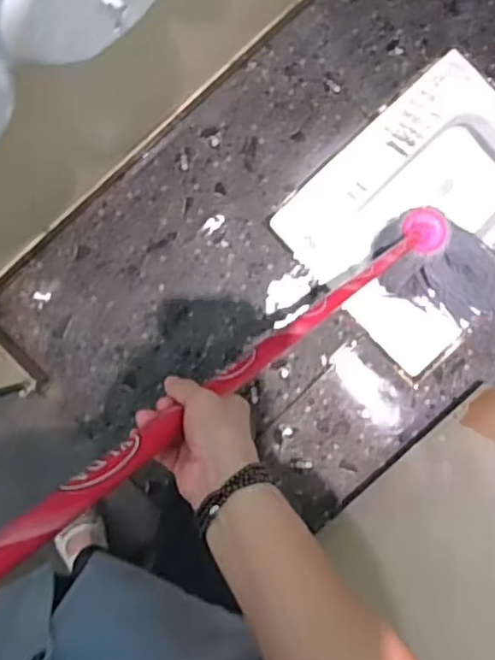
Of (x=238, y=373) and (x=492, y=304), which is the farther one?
(x=492, y=304)

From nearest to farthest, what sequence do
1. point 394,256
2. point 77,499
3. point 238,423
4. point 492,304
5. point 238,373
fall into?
point 77,499 < point 238,423 < point 238,373 < point 394,256 < point 492,304

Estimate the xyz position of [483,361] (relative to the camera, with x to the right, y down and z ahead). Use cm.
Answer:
(44.3, 5.7, 117.4)

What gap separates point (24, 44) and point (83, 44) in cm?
6.6

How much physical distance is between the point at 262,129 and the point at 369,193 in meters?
0.230

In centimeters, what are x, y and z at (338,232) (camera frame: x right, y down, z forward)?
(17.5, -18.7, 120.1)

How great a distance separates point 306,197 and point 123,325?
0.404 m

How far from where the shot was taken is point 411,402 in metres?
1.208

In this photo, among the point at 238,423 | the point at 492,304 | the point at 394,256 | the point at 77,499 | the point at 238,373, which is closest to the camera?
the point at 77,499

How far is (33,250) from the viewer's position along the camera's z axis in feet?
3.858

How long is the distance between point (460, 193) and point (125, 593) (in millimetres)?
1024

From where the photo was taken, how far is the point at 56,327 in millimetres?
1199

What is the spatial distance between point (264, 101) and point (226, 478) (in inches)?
35.51

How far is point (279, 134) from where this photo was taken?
117.9 cm

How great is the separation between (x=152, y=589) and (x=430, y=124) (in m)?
0.956

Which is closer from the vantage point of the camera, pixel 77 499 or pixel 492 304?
pixel 77 499

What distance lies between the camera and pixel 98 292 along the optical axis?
47.04 inches

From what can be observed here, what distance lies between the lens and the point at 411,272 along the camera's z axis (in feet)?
3.825

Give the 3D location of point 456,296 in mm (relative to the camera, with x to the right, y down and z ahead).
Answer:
(393, -65, 1172)

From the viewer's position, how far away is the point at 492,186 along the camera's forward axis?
1.245m

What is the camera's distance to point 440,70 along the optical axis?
3.805 feet

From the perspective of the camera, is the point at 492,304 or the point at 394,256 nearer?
the point at 394,256

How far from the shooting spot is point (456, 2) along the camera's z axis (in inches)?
45.25
